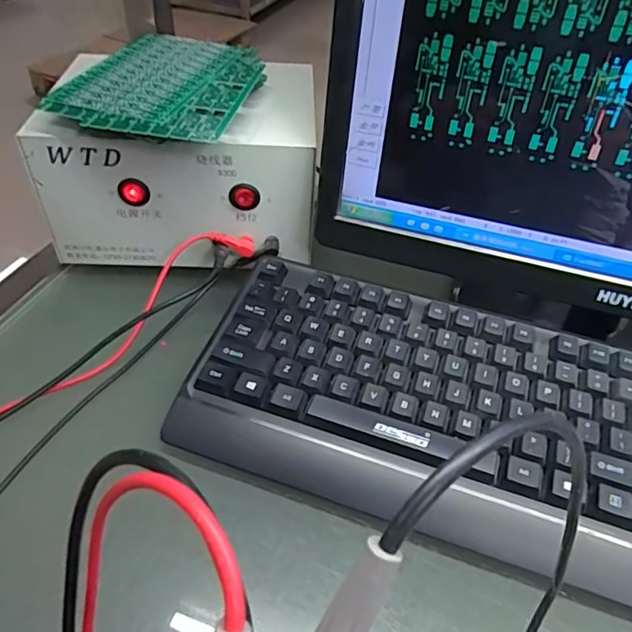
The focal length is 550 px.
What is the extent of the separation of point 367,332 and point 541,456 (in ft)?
0.420

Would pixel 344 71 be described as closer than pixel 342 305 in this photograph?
Yes

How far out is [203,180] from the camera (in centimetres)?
39.0

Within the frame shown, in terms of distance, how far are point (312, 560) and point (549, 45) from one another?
0.303 metres

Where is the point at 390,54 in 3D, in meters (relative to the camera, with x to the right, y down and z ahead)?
(0.043, -0.152, 0.318)

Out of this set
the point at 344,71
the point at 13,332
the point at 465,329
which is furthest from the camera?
the point at 13,332

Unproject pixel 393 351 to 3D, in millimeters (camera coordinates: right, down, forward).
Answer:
(51, 23, 356)

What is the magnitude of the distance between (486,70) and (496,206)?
1.141 ft

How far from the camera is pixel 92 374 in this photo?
371 millimetres

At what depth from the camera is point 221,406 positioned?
0.336 meters

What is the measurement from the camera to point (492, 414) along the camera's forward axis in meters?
0.328

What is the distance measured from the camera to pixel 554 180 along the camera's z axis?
1.968 ft

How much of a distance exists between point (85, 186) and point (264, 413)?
213mm

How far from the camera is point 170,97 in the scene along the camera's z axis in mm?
366

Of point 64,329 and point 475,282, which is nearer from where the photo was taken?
point 64,329

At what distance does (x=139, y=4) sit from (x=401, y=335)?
0.380 m

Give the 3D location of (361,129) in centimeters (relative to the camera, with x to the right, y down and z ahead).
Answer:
(2.9, -11.8, 34.6)

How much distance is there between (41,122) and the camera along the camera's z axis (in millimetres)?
369

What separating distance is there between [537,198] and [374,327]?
1.132 feet

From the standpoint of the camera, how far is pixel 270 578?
0.937 feet

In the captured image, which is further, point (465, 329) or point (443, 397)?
point (465, 329)

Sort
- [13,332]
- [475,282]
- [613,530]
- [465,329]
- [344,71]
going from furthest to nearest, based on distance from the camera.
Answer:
[475,282] > [13,332] > [465,329] > [344,71] > [613,530]

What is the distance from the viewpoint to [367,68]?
12.83 inches
